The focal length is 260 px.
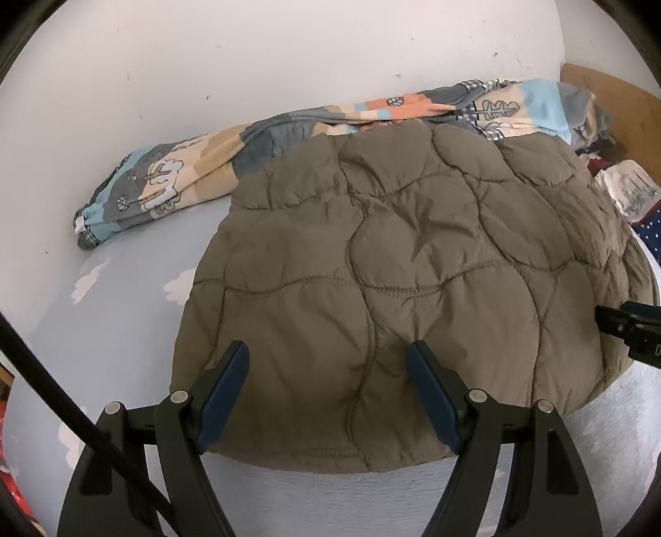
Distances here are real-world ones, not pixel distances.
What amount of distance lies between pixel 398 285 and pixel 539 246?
0.358 feet

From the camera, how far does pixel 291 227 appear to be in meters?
0.187

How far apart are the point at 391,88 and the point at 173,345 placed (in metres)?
1.012

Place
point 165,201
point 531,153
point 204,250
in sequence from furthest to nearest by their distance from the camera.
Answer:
point 165,201, point 204,250, point 531,153

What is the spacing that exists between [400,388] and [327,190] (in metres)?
0.163

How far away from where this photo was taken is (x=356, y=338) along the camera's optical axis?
12.7cm

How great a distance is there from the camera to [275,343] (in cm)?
13.7

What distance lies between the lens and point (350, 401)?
0.114 metres

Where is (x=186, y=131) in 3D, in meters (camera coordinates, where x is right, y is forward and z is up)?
(-0.613, 0.853, 0.592)

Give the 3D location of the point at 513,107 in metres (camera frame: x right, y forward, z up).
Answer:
(0.465, 0.429, 0.416)

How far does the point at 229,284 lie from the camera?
0.569 feet

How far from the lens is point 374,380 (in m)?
0.115

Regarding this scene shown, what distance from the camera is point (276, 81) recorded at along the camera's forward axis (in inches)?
29.67

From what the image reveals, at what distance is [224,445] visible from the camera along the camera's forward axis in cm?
11.8

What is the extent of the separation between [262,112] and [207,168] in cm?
50.7

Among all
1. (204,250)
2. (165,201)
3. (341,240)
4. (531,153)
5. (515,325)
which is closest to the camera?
(515,325)

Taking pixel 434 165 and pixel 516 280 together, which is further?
pixel 434 165

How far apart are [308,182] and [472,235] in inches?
5.70

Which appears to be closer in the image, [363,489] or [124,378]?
[363,489]

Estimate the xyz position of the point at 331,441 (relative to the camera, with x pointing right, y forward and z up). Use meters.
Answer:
(0.001, 0.107, -0.086)

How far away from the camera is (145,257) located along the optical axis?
0.420 meters

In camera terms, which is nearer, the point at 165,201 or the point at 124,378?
the point at 124,378

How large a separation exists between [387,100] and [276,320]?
2.108 ft
